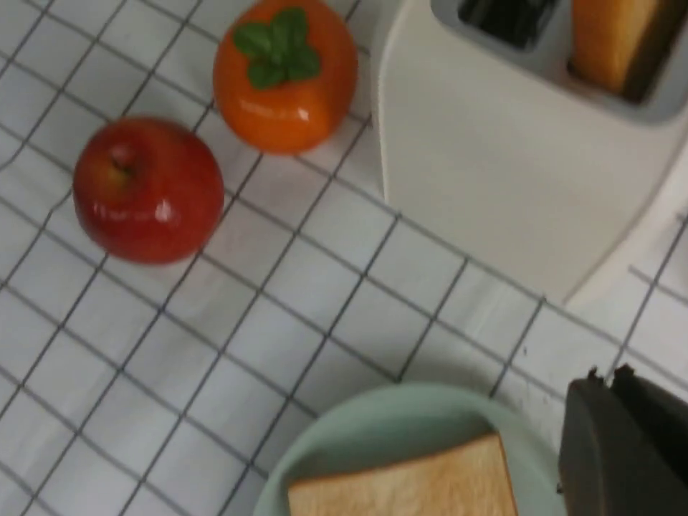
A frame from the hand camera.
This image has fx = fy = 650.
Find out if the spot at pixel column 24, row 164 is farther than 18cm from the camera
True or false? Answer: True
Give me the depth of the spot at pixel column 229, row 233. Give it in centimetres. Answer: The z-distance from the camera to the spot at pixel column 229, row 233 is 40.1cm.
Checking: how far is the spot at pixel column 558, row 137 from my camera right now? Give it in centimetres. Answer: In camera coordinates, the spot at pixel column 558, row 137 has a depth of 22.1cm.
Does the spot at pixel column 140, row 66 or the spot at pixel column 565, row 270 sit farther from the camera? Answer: In this photo, of the spot at pixel column 140, row 66 and the spot at pixel column 565, row 270, the more distant one is the spot at pixel column 140, row 66.
